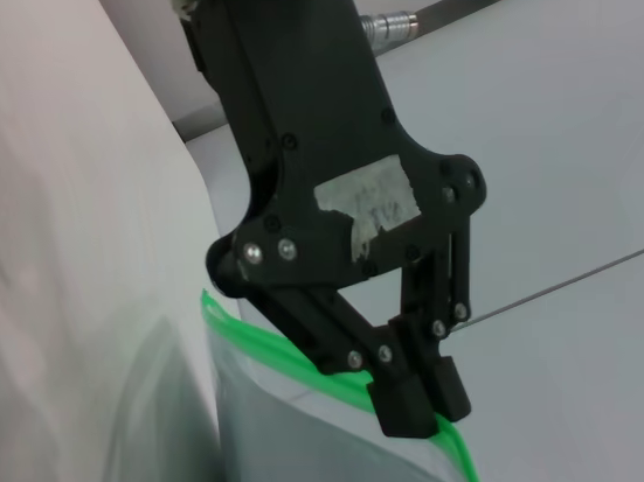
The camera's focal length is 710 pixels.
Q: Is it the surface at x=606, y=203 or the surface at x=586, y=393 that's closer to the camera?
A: surface at x=586, y=393
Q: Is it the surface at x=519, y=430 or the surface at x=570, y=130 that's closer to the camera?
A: surface at x=519, y=430
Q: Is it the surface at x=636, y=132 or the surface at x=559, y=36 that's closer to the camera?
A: surface at x=636, y=132
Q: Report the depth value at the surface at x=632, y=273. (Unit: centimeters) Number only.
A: 57.0
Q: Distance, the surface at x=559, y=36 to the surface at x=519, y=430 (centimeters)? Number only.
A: 43.7
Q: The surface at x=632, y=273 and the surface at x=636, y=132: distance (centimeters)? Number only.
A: 15.6
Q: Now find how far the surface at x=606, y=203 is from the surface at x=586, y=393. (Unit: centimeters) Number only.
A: 17.8
